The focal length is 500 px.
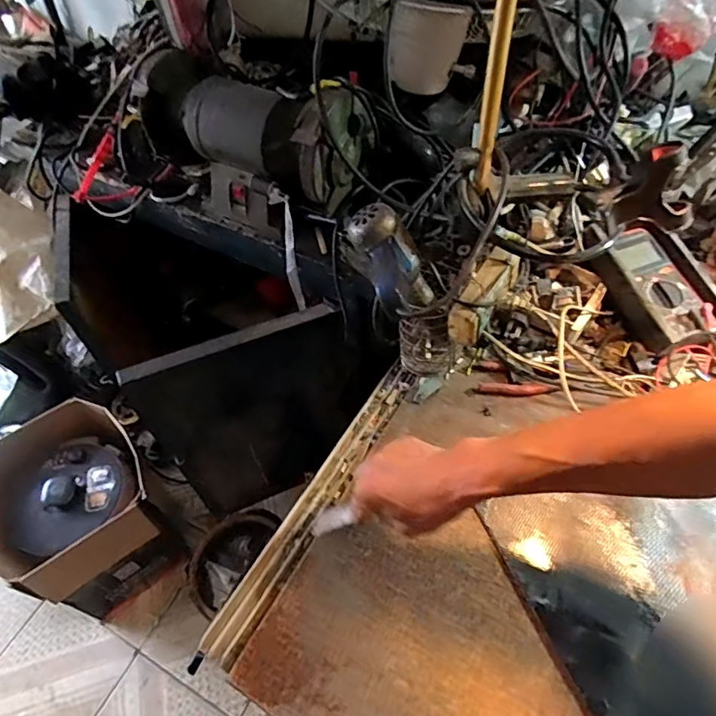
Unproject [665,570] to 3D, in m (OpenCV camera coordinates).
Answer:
(0.323, 0.223, 0.523)

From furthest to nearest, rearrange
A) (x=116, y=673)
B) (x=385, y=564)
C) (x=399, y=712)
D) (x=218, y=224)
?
(x=116, y=673) → (x=218, y=224) → (x=385, y=564) → (x=399, y=712)

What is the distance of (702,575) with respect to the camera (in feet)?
1.699

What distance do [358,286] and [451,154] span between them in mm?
272

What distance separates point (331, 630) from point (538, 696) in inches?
7.90

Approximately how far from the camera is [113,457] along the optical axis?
3.925 ft

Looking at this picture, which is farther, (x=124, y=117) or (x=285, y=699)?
(x=124, y=117)

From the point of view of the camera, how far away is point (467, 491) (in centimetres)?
39.9

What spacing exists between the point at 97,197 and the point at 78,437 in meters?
0.578

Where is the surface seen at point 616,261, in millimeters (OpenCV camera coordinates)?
(363, -136, 702)

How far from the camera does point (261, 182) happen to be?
2.610 feet

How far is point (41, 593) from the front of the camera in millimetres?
1005

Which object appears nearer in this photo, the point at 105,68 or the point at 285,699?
the point at 285,699

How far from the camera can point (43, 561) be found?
1.001 metres

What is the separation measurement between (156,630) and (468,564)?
1005mm

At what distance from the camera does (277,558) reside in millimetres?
557

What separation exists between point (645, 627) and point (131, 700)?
1.117m

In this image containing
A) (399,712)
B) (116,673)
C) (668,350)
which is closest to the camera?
(399,712)

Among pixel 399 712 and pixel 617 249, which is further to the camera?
pixel 617 249

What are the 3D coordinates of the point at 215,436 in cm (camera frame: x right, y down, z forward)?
(-29.6, 16.3, 104.0)

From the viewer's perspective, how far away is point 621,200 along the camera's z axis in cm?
40.4

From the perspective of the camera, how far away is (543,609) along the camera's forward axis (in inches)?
19.71

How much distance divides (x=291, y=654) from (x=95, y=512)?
0.809m
